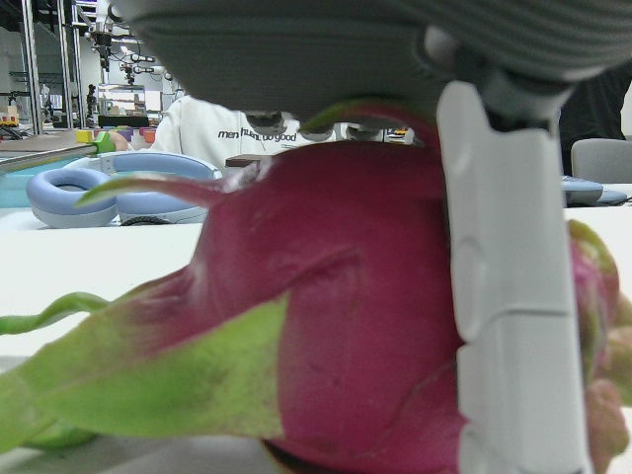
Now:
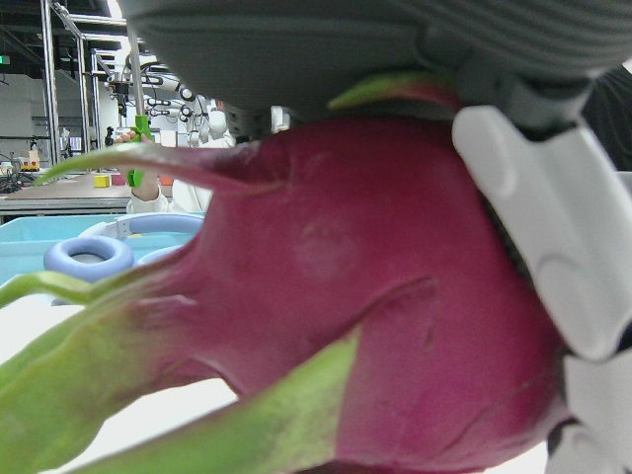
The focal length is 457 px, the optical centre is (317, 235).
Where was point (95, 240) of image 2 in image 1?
[78, 172]
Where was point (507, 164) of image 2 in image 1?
moved
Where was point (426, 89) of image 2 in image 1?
moved
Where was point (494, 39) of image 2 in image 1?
on the gripper
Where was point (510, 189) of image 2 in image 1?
moved
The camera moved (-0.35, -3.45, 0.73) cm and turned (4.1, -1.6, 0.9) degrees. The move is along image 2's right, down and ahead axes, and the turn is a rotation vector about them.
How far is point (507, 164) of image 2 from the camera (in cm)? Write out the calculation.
In image 1: it moved, so can't triangulate
Depth ≈ 7.8 cm
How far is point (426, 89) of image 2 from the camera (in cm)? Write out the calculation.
In image 1: it moved, so can't triangulate
Depth ≈ 8.9 cm
